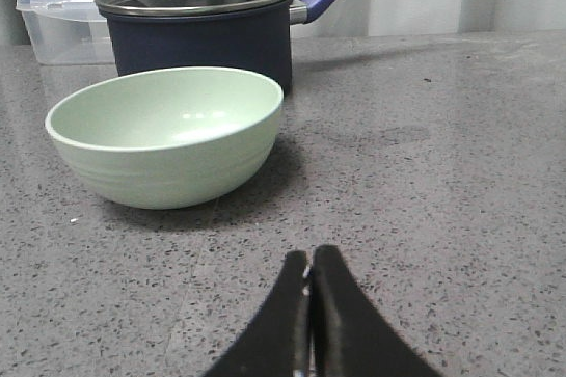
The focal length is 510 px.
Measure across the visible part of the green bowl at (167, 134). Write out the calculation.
True size ≈ 11.7 cm
Opposite edges: (57, 150), (278, 127)
Apparent size = √((278 − 57)² + (150 − 127)²) = 222 px
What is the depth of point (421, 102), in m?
0.448
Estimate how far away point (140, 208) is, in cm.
28.3
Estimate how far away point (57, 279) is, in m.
0.247
